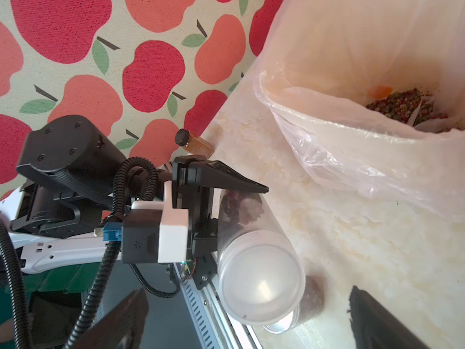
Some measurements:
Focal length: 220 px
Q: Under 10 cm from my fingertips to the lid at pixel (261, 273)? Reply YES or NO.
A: YES
